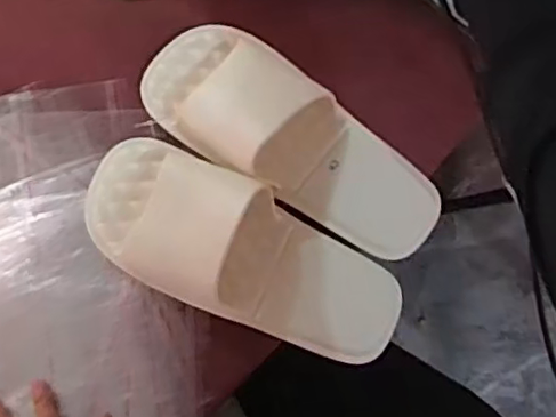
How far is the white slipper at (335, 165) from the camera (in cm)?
58.3
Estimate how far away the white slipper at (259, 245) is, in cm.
56.3
